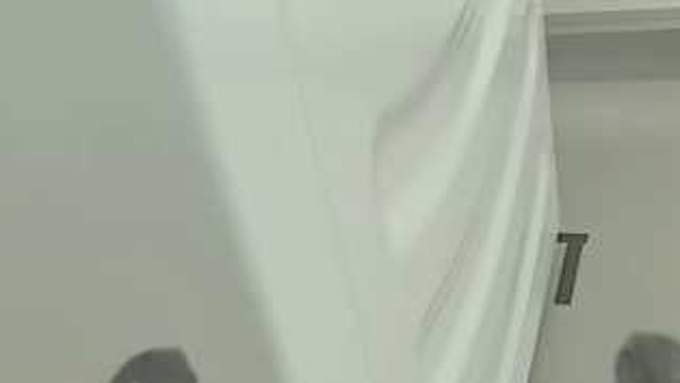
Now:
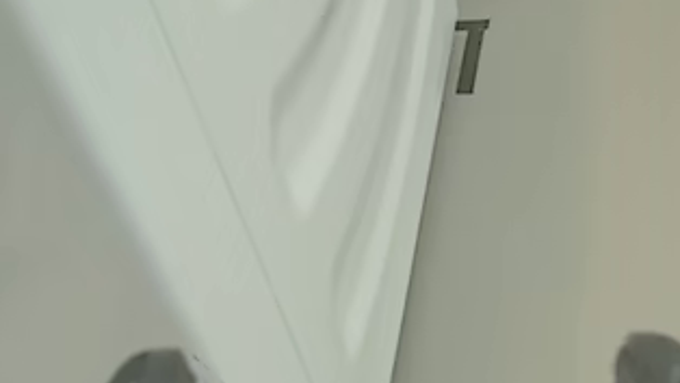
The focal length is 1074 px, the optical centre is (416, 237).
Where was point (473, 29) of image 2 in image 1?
[572, 241]
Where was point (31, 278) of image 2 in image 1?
out of view
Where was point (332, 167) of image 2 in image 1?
out of view
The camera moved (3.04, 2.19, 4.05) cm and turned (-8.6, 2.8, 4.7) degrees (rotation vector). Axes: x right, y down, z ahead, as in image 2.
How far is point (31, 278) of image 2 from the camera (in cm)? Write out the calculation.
Match in image 1: out of view, so can't triangulate
Estimated depth: about 30.7 cm
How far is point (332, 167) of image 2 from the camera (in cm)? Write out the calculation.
Match in image 1: out of view, so can't triangulate
Estimated depth: about 43.8 cm
